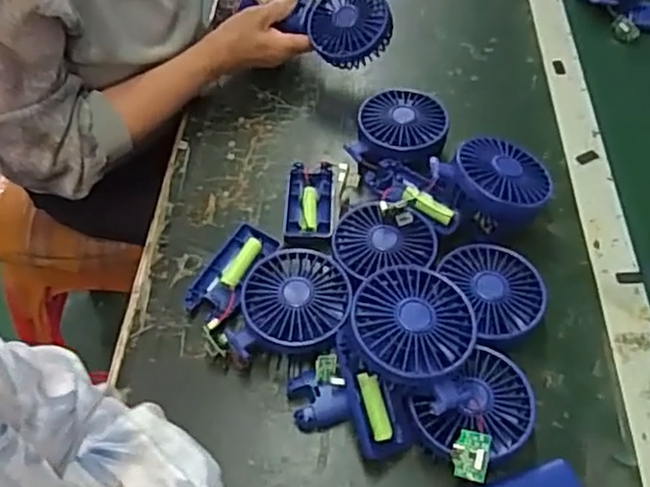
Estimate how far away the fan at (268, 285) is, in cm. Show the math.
Endpoints: (186, 293), (351, 293)
Real size ~ 13.8 cm
Size in pixels = 351 - 186 = 165 px
Focal length ~ 670 px
Depth = focal length * real size / size in pixels = 670 * 13.8 / 165 = 56.0 cm
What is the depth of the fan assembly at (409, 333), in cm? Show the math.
Endpoints: (342, 329), (476, 329)
Real size ~ 9.9 cm
Size in pixels = 476 - 342 = 134 px
Depth = focal length * real size / size in pixels = 670 * 9.9 / 134 = 49.5 cm
